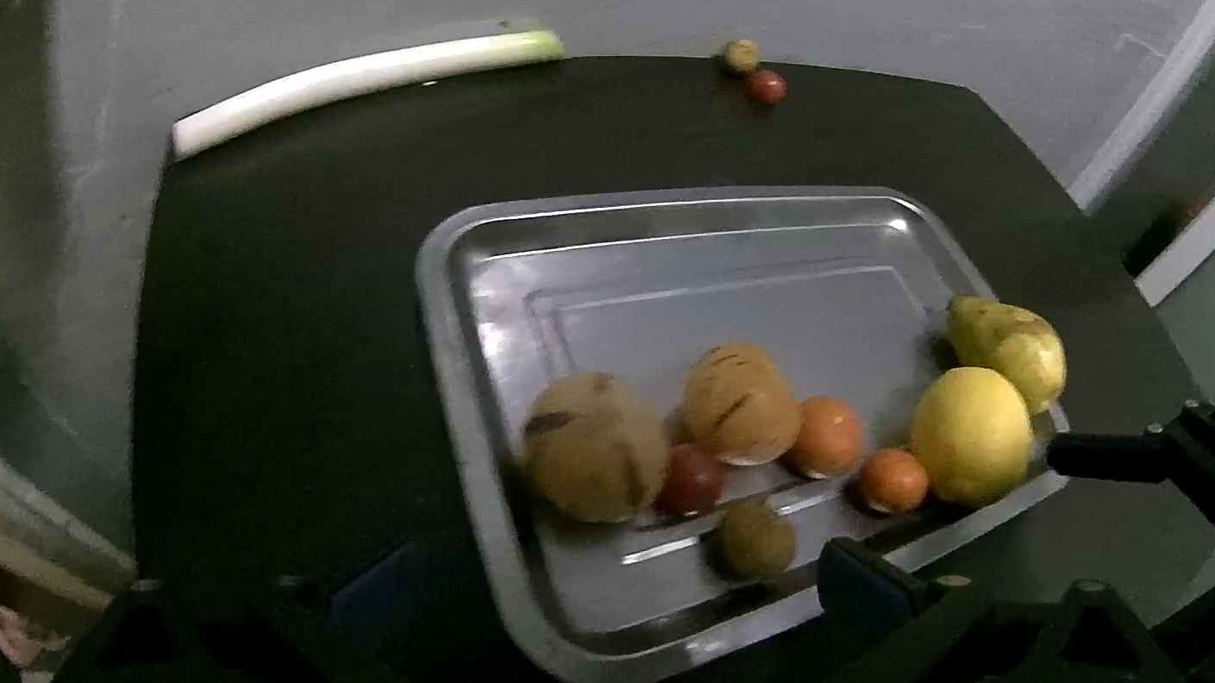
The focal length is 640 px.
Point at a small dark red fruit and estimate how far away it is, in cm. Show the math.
Position in the image: (692, 485)
Opposite edges: (683, 515), (702, 449)
Size in the image = sqrt((702 - 683)^2 + (515 - 449)^2) = 69 px
True size: about 2.4 cm
Distance from the camera = focal length * true size / size in the image = 640 * 2.4 / 69 = 22.3 cm
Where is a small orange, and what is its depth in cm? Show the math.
Position in the image: (827, 447)
Opposite edges: (818, 477), (839, 400)
Size in the image = sqrt((839 - 818)^2 + (477 - 400)^2) = 80 px
True size: about 3.2 cm
Distance from the camera = focal length * true size / size in the image = 640 * 3.2 / 80 = 25.6 cm
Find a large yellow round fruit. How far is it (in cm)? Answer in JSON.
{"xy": [970, 431], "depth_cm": 23.0}
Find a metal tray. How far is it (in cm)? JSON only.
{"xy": [841, 279], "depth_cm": 32.0}
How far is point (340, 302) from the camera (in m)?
0.25
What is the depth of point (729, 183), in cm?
34.3
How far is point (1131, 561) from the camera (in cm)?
27.4
